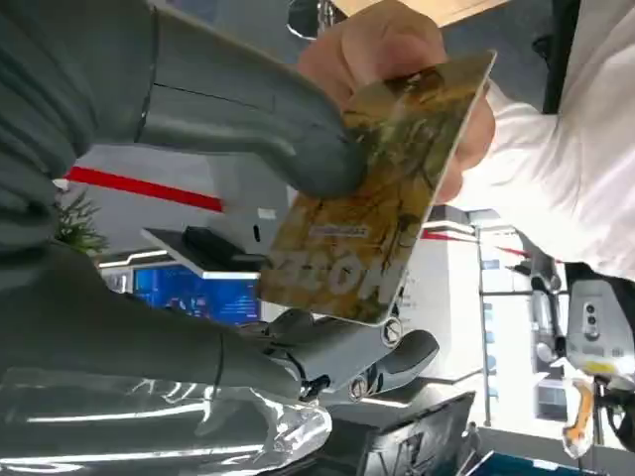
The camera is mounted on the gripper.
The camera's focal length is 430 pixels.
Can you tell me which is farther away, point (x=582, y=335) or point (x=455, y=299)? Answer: point (x=455, y=299)
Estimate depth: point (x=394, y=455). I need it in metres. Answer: 2.72 meters
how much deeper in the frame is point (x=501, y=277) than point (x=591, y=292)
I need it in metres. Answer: 4.74 meters
